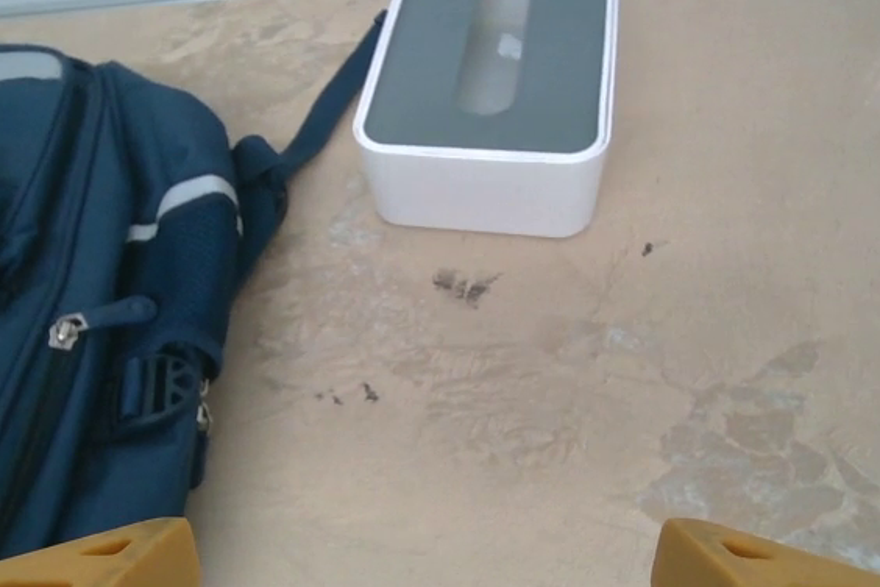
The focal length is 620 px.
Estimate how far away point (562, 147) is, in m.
0.283
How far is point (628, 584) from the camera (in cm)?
24.8
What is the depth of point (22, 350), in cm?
24.6
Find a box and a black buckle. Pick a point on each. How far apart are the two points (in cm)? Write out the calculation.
Box: pixel (487, 97), depth ≈ 30.7 cm
Black buckle: pixel (159, 386), depth ≈ 25.0 cm
Offset in the image plane ≈ 19.7 cm
Depth offset = 30.7 - 25.0 = 5.7 cm
Distance = sqrt(offset in the image plane^2 + depth offset^2) = sqrt(19.7^2 + 5.7^2) = 20.5 cm
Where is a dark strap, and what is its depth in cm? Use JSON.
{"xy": [323, 113], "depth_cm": 39.4}
